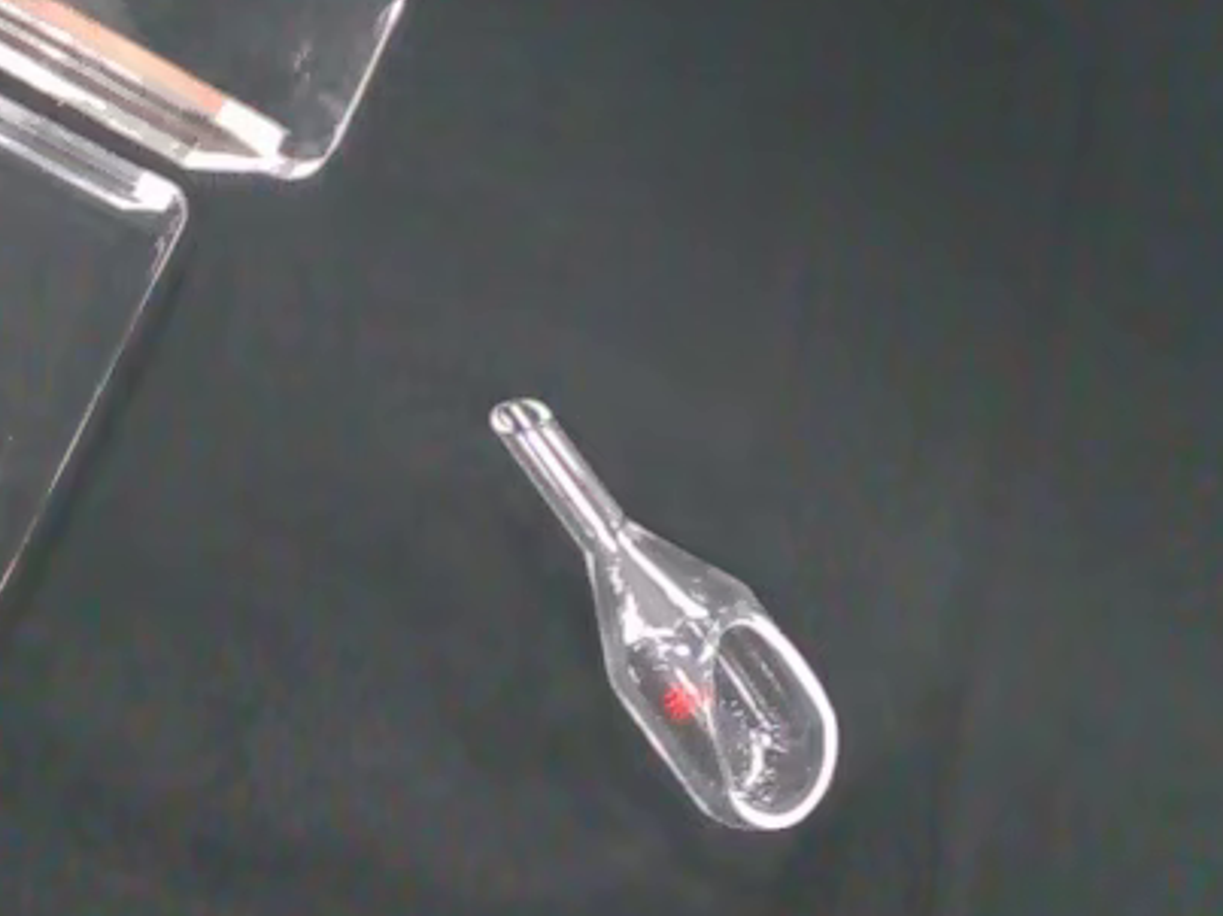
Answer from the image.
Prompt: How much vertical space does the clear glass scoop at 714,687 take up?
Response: 20 millimetres

